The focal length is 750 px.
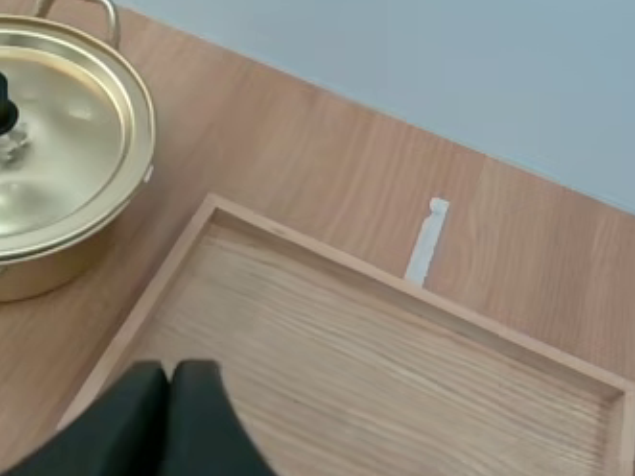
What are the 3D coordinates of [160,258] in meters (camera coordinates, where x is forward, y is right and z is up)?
(0.425, -0.091, -0.011)

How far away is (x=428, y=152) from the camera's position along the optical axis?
20.47 inches

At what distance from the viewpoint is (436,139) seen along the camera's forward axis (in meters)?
0.53

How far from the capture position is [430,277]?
0.46 m

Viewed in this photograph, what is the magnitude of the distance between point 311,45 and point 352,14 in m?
0.04

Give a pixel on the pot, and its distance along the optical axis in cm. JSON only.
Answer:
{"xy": [4, 271], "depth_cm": 33.9}

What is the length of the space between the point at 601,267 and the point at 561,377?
101 mm

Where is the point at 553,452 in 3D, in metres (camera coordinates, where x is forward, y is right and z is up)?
(0.399, 0.121, -0.110)

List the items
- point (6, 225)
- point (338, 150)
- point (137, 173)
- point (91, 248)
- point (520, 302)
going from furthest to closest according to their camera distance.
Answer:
point (338, 150) > point (520, 302) > point (91, 248) > point (137, 173) > point (6, 225)

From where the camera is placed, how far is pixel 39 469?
77 mm

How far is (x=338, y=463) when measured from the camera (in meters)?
0.37

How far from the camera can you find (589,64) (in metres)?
0.45

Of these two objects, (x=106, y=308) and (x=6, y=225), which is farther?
(x=106, y=308)

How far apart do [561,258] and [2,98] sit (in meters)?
0.35

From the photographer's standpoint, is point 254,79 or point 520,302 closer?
point 520,302

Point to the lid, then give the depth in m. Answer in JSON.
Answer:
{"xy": [52, 137], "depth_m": 0.364}

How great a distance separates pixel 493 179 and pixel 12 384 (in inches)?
13.08

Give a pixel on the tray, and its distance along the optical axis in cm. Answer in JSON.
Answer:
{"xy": [407, 375], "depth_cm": 40.7}

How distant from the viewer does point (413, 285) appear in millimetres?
423

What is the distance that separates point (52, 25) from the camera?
16.12 inches
